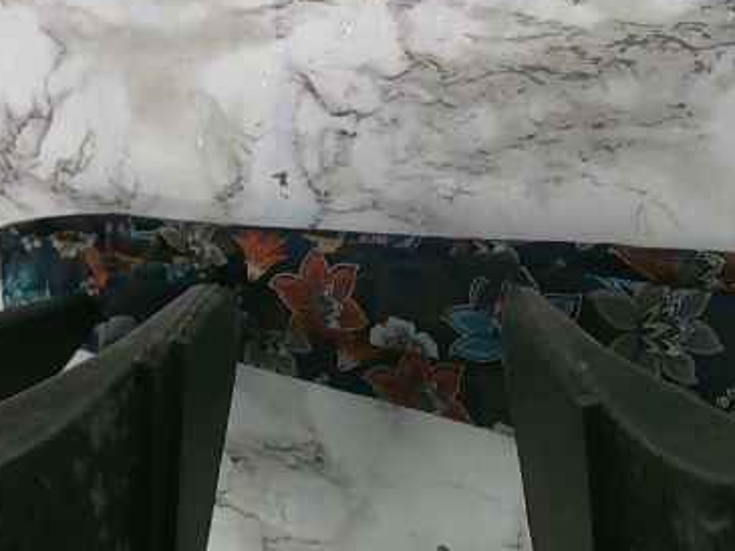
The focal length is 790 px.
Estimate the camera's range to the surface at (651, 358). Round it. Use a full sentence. Looking through the camera, the surface at (651, 358) is about 20 cm away.
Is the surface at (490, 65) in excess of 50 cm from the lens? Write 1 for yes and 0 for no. 0
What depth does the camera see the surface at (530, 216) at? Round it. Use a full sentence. The surface at (530, 216) is at a depth of 23 cm.
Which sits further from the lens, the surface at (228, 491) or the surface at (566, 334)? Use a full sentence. Given the surface at (566, 334) and the surface at (228, 491), the farther one from the lens is the surface at (228, 491).
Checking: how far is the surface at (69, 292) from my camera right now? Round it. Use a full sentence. Seen from the camera, the surface at (69, 292) lies at a depth of 27 cm.
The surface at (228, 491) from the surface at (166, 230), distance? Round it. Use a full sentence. A straight line from the surface at (228, 491) to the surface at (166, 230) would be 10 cm long.
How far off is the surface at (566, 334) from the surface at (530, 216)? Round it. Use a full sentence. The vector from the surface at (530, 216) to the surface at (566, 334) has a length of 12 cm.
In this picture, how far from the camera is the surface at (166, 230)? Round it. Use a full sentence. The distance between the camera and the surface at (166, 230) comes out to 29 cm.
